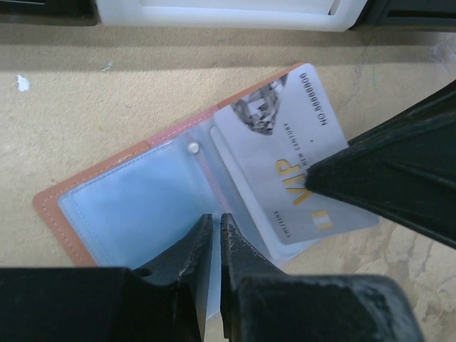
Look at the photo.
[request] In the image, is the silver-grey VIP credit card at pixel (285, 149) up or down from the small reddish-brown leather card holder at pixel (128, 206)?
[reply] Up.
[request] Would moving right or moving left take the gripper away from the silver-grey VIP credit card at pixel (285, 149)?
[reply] Left.
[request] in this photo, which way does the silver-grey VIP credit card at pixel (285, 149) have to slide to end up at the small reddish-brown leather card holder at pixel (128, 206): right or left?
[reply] Left.
